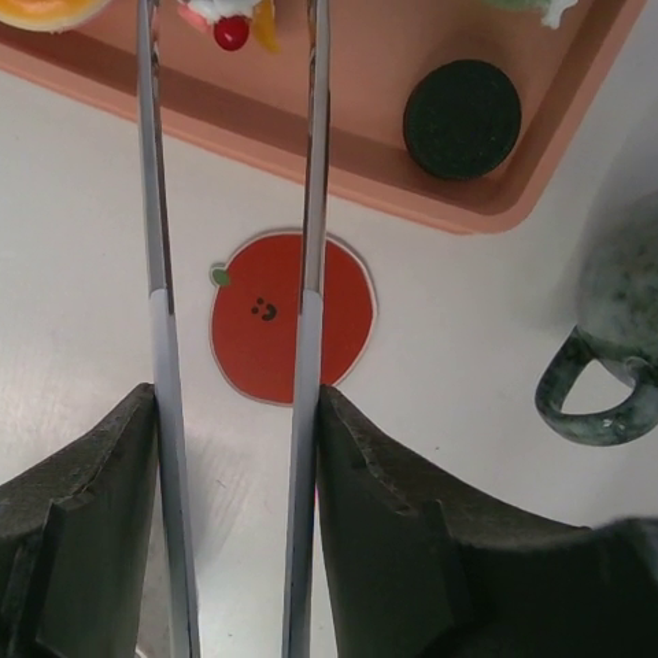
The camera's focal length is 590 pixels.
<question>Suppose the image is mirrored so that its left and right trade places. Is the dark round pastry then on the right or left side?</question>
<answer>Left.</answer>
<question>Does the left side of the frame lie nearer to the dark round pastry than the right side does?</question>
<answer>No.</answer>
